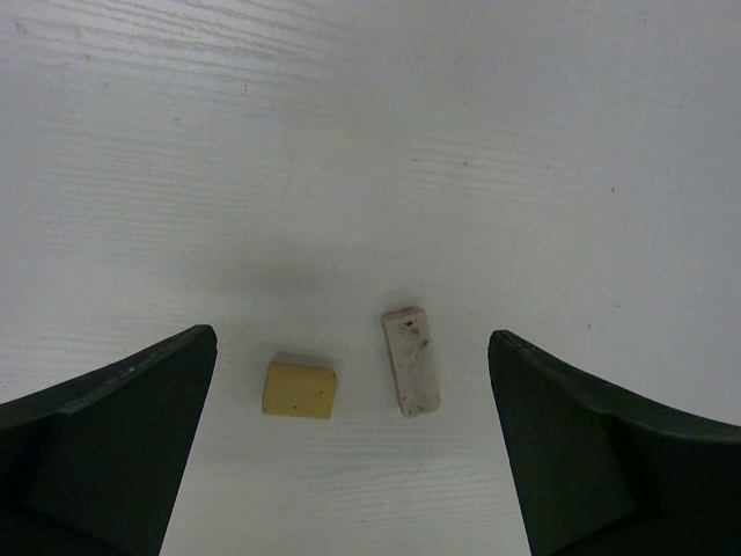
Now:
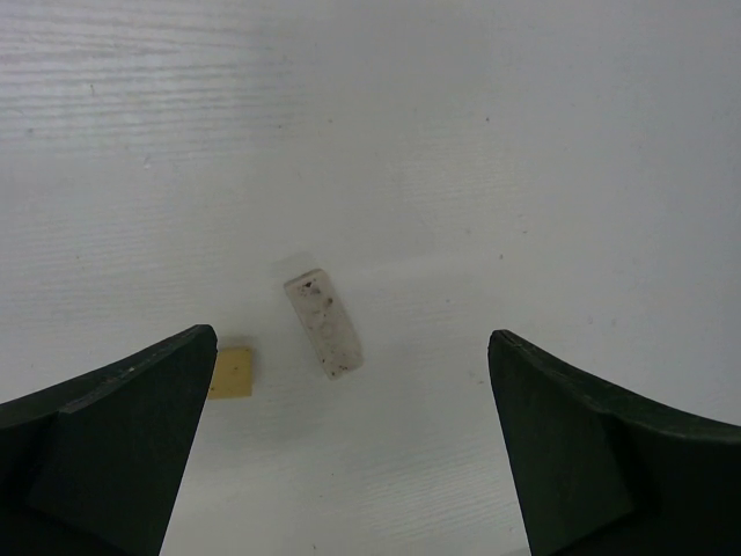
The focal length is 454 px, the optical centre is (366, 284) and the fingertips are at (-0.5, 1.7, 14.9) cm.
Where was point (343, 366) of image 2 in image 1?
[421, 407]
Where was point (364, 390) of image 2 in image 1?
[431, 431]
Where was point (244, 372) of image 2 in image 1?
[328, 396]
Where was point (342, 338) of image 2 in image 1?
[426, 380]
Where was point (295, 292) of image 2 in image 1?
[395, 329]
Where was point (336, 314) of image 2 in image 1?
[426, 356]
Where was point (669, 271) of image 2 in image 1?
out of view
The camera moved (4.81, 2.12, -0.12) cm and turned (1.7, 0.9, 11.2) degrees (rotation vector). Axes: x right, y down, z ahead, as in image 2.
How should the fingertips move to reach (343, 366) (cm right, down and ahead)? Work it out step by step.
Match in image 1: (421, 407)
Lens distortion: small
With the camera's turn undone = (421, 407) rotated by (-1.7, -0.9, -11.2) degrees = (439, 409)
Parallax in x = 439 − 343 = 96 px
Pixels from centre = 439 − 366 = 73 px
Depth = (focal length × move right − pixels from centre × move ahead) / parallax = (454 × 4.81 − 73 × (-0.12)) / 96 = (2183.74 − (-8.76)) / 96 = 2192.5 / 96 = 22.8 cm
Right of the camera = (x − centre x) × depth / focal length = (343 − 366) × 22.8 / 454 = -1.2 cm
Down from the camera = (y − centre y) × depth / focal length = (366 − 284) × 22.8 / 454 = 4.1 cm
Offset = (right, down, depth) − fingertips = (-1.2, 4.1, 22.8) − (-0.5, 1.7, 14.9) = (-0.7, 2.4, 7.9) cm
Between the fingers? no
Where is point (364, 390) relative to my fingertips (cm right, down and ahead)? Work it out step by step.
Match in image 1: (431, 431)
Lens distortion: small
With the camera's turn undone = (431, 431) rotated by (-1.7, -0.9, -11.2) degrees = (453, 431)
Parallax in x = 453 − 364 = 89 px
Pixels from centre = 453 − 366 = 87 px
Depth = (focal length × move right − pixels from centre × move ahead) / parallax = (454 × 4.81 − 87 × (-0.12)) / 89 = (2183.74 − (-10.44)) / 89 = 2194.18 / 89 = 24.7 cm
Right of the camera = (x − centre x) × depth / focal length = (364 − 366) × 24.7 / 454 = -0.1 cm
Down from the camera = (y − centre y) × depth / focal length = (390 − 284) × 24.7 / 454 = 5.8 cm
Offset = (right, down, depth) − fingertips = (-0.1, 5.8, 24.7) − (-0.5, 1.7, 14.9) = (0.4, 4.1, 9.8) cm
Between the fingers? no
